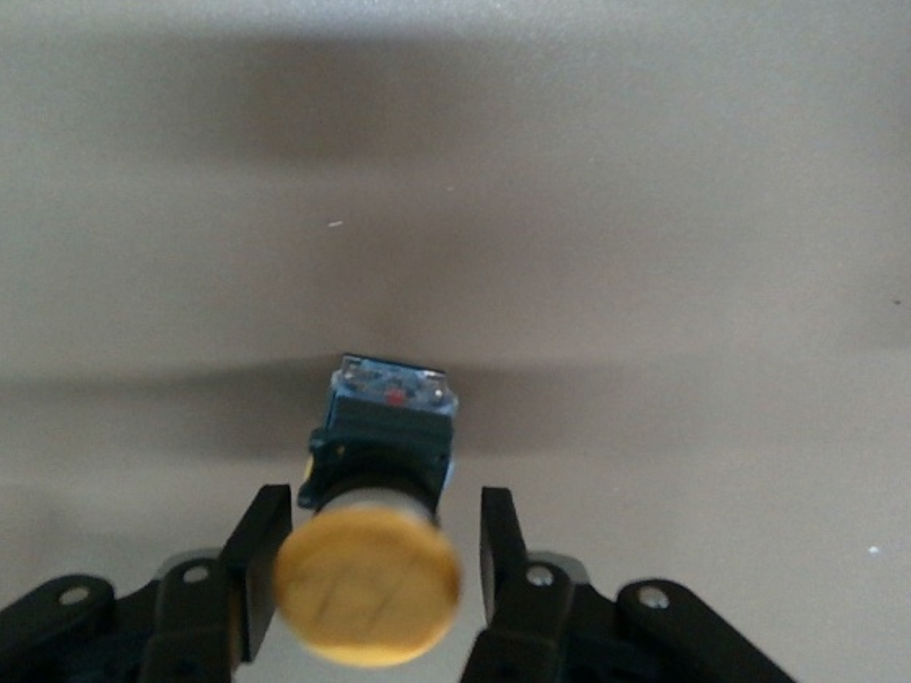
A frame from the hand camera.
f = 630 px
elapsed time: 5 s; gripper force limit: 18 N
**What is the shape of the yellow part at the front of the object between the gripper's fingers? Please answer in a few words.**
Round, like a disc

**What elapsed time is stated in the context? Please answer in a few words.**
5 seconds

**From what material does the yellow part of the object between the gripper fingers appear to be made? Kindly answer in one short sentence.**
It appears to be made of plastic.

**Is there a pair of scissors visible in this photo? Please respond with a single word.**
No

